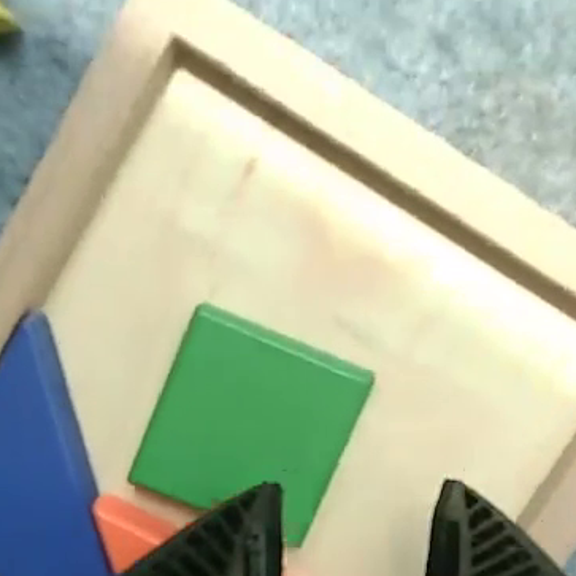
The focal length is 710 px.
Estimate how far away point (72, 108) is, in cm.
12.4
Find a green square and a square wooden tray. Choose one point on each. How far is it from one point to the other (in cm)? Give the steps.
Green square: pixel (253, 419), depth: about 13.1 cm
Square wooden tray: pixel (440, 192), depth: about 12.6 cm
Gap across the image: about 5.3 cm
Depth gap = 13.1 - 12.6 = 0.5 cm
Total distance = sqrt(gap across the image^2 + depth gap^2) = sqrt(5.3^2 + 0.5^2) = 5.3 cm
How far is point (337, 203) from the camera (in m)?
0.132
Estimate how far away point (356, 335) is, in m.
0.136
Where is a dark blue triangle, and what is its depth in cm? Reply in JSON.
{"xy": [2, 497], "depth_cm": 13.3}
